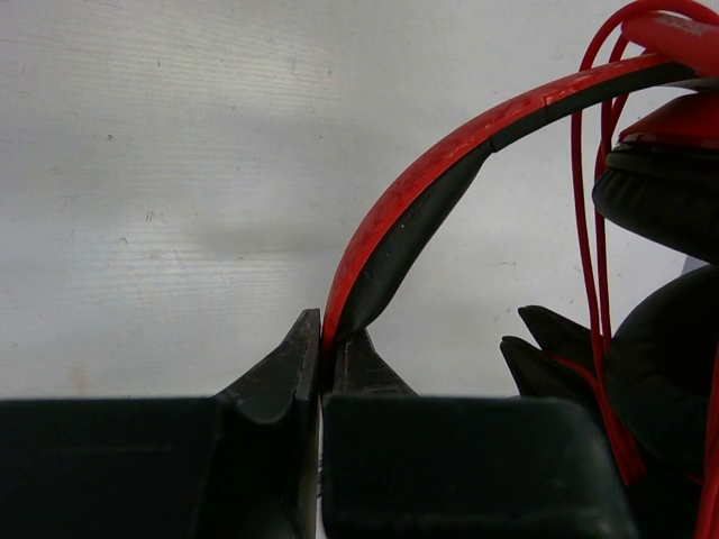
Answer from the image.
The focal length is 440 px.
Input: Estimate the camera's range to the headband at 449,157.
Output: ~10.9 centimeters.
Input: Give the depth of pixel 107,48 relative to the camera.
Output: ~21.5 centimeters.
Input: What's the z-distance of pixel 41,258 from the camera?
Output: ~22.9 centimeters.
